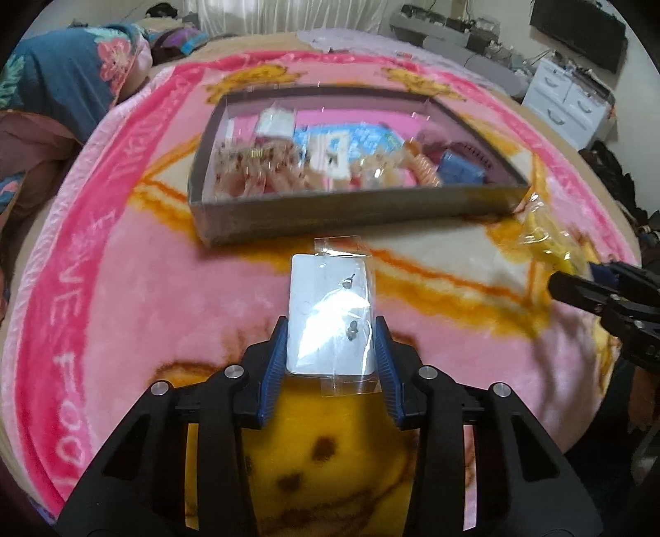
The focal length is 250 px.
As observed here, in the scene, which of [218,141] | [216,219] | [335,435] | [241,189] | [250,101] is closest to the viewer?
[335,435]

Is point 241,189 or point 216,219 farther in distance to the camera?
point 241,189

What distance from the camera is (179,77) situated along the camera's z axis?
14.71 inches

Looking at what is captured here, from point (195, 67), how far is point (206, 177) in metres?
0.496

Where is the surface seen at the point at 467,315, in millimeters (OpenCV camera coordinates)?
(88, 34, 143)

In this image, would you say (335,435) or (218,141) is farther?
(218,141)

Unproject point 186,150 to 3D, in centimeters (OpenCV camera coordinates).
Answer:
(-16.2, -12.7, 23.6)

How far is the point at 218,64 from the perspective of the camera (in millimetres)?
414

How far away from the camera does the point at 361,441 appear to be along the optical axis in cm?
10.1

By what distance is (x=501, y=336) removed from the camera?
0.441 feet

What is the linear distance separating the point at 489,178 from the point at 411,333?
0.185 metres

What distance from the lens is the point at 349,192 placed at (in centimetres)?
14.9

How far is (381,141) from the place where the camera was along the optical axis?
25.2 centimetres

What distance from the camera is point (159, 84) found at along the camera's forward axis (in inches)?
13.97

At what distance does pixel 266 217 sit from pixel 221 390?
0.109 meters

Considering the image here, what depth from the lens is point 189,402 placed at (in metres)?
0.065

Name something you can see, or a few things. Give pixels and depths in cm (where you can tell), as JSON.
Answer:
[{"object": "pink bear blanket", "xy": [123, 289], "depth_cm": 13.7}, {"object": "clear sleeve", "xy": [325, 298]}, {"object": "dark screen", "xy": [578, 32]}]
